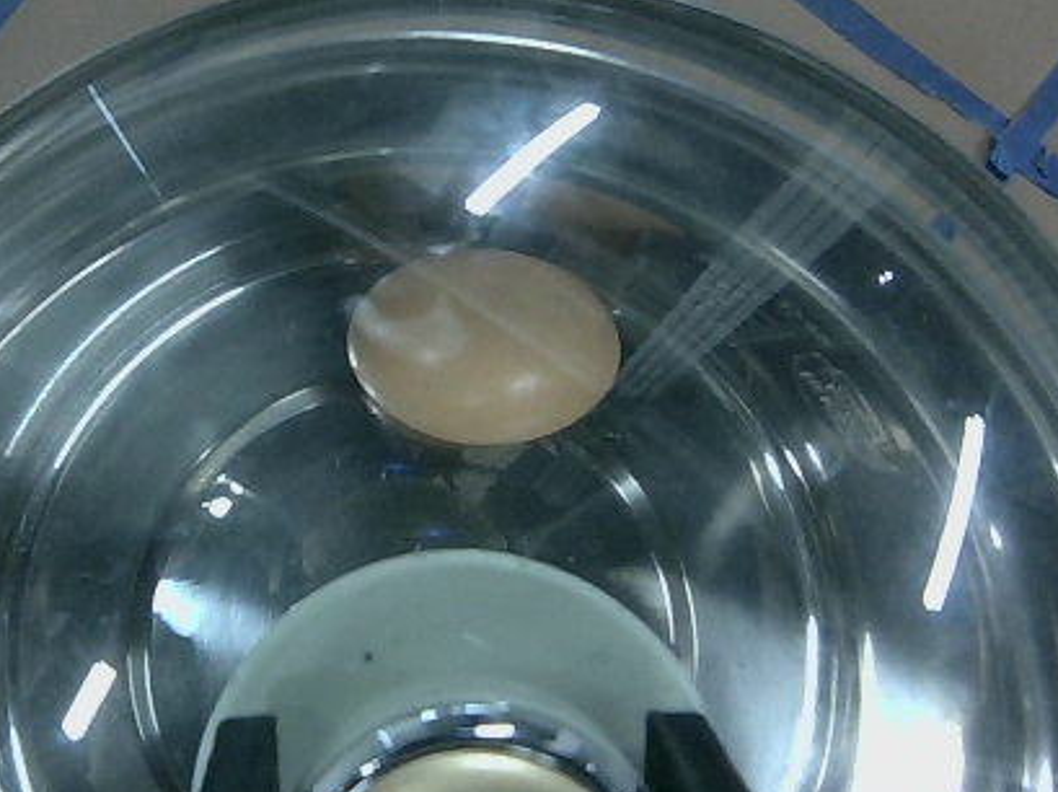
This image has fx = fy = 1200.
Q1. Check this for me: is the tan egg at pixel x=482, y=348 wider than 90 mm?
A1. no

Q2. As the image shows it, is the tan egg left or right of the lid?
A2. right

